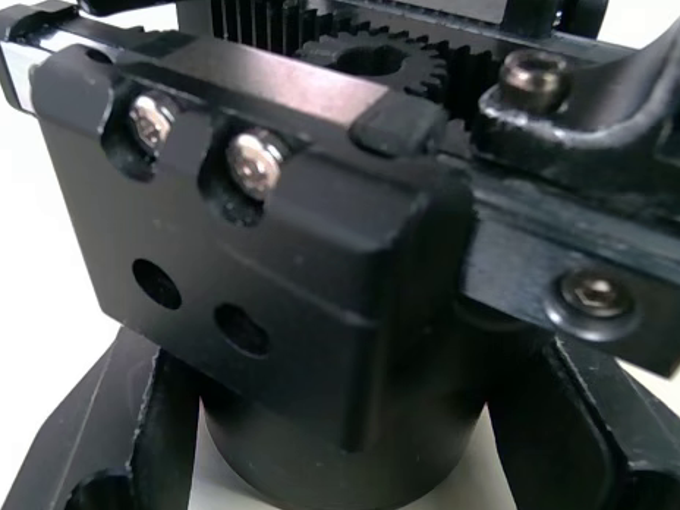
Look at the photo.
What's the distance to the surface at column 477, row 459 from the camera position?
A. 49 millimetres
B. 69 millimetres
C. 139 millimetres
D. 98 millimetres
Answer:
D.
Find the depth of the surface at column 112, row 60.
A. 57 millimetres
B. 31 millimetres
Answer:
A.
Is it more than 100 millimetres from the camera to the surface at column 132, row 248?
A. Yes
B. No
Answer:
B.
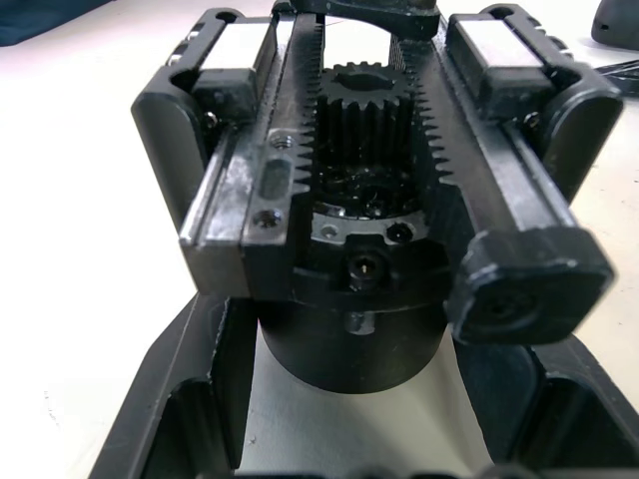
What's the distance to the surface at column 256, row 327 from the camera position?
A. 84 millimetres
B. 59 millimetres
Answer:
A.
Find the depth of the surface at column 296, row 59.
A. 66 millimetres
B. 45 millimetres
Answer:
A.
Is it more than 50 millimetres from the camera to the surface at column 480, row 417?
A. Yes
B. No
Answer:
A.
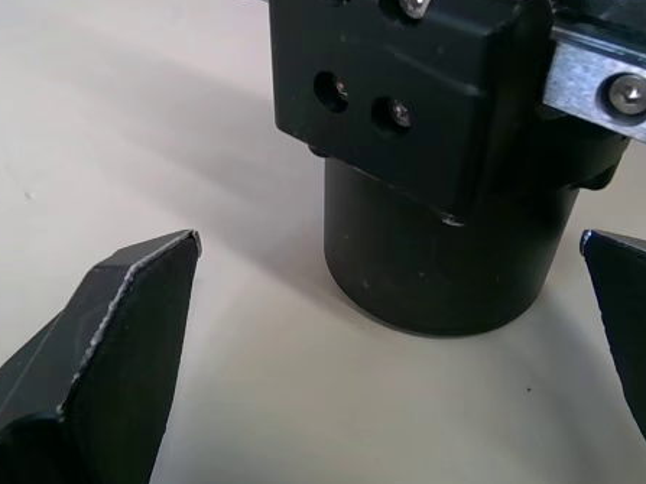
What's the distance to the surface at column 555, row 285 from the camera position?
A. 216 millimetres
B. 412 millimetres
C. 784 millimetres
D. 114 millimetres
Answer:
D.
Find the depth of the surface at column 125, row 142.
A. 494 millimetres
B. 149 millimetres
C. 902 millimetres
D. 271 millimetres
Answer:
B.
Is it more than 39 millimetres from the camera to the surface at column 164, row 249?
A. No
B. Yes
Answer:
B.
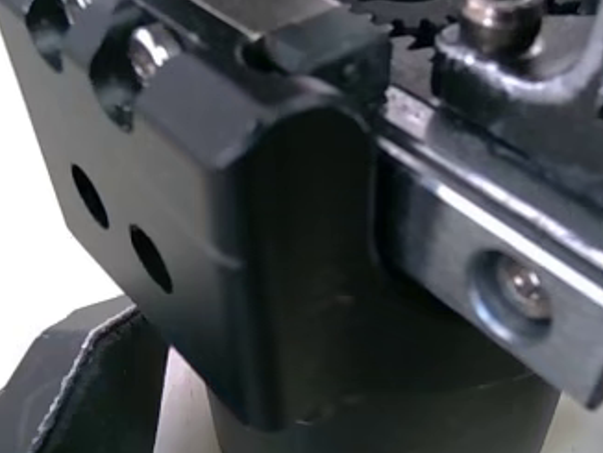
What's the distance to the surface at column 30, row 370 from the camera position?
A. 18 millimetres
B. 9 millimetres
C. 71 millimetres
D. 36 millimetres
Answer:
C.
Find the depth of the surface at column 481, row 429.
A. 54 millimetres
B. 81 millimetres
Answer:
B.
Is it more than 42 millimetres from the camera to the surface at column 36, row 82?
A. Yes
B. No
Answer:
A.
